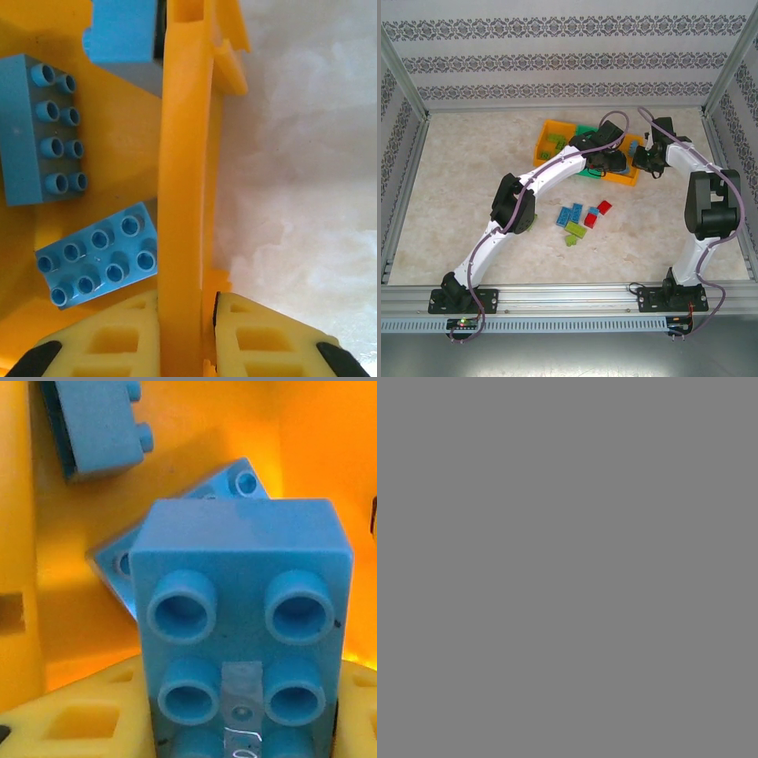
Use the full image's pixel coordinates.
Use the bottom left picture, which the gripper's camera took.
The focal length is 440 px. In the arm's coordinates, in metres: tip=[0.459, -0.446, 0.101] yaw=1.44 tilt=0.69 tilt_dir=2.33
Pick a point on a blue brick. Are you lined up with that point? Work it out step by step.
Blue brick: pixel (243, 575)
Where the gripper would land if lowered straight down: (244, 682)
Gap right in the picture ≈ -0.016 m
Gap up in the picture ≈ 0.024 m
Picture right, in the arm's axes = (cos(yaw), sin(yaw)) = (cos(1.44), sin(1.44)) = (0.130, 0.991)
Picture up, in the arm's axes = (-sin(yaw), cos(yaw)) = (-0.991, 0.130)
Move = gap right · picture right + gap up · picture up = -0.016 · (0.130, 0.991) + 0.024 · (-0.991, 0.130) = (-0.026, -0.013) m
Target = tip + move = (0.459, -0.446) + (-0.026, -0.013) = (0.433, -0.459) m
Distance to move = √((-0.026)² + (-0.013)²) = 0.029 m
Lined up (within 0.02 m)? 0.029 ≥ 0.02, so no
